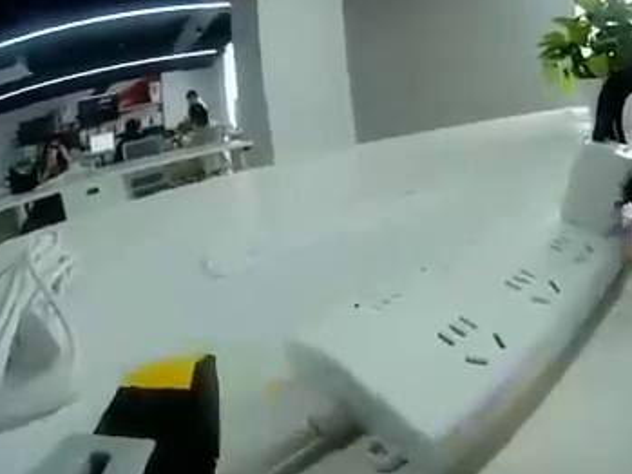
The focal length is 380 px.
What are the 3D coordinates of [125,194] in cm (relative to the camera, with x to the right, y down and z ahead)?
(-111.4, -19.5, 201.1)

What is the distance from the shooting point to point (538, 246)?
16.4 cm

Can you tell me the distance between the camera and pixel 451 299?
0.142m

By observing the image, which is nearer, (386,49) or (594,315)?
(594,315)

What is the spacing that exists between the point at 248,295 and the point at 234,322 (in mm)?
35

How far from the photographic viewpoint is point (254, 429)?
142 millimetres

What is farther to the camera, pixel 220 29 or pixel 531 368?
pixel 220 29

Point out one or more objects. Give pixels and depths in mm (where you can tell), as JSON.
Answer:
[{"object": "spare white cable", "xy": [6, 308]}, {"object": "charger", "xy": [598, 185], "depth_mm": 162}, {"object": "power strip", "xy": [466, 344], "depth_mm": 121}]

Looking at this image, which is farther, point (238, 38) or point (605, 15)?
point (238, 38)

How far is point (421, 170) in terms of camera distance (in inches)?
22.02

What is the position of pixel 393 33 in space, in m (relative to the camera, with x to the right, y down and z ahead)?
(0.604, -1.751, 2.926)

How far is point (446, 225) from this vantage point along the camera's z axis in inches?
12.49

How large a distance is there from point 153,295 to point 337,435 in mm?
211

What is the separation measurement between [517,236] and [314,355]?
120 millimetres

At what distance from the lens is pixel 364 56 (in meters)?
3.327

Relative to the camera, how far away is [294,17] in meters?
2.413

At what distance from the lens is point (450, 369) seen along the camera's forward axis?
114 mm

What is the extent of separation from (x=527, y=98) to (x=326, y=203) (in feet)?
7.399
